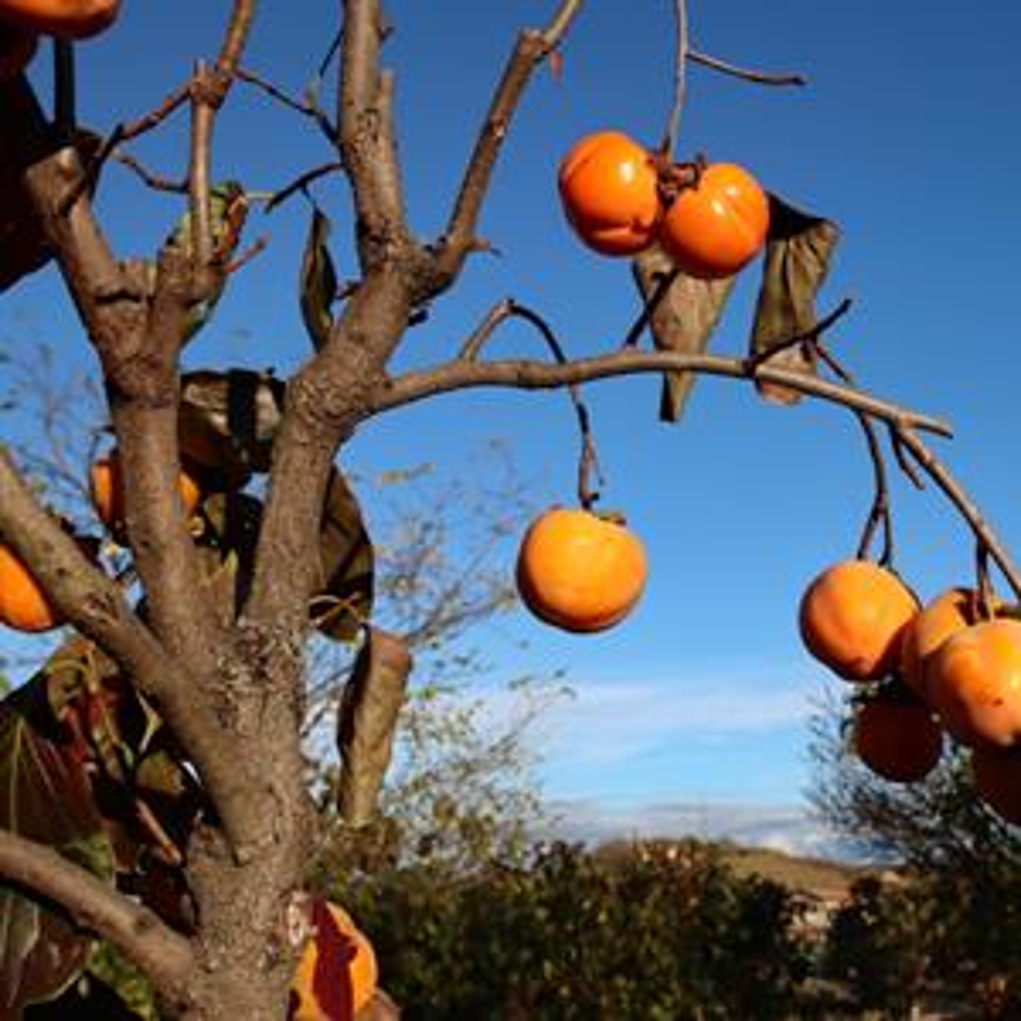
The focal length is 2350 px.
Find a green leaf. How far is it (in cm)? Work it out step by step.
Position in the image: (791, 290)
Edge pixels: (777, 403), (801, 212)
Span in pixels = √((801 − 777)² + (403 − 212)²) = 193 px
Physical span ≈ 9.9 cm
Depth = focal length × physical span / span in pixels = 2350 × 9.9 / 193 = 120.5 cm
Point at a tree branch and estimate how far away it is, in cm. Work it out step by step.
Position in the image: (634, 365)
Edge pixels: (396, 379), (947, 427)
Span in pixels = √((947 − 396)² + (427 − 379)²) = 553 px
Physical span ≈ 24.8 cm
Depth = focal length × physical span / span in pixels = 2350 × 24.8 / 553 = 105.4 cm
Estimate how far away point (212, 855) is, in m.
0.998
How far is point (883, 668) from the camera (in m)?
1.229
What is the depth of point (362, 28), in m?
1.080
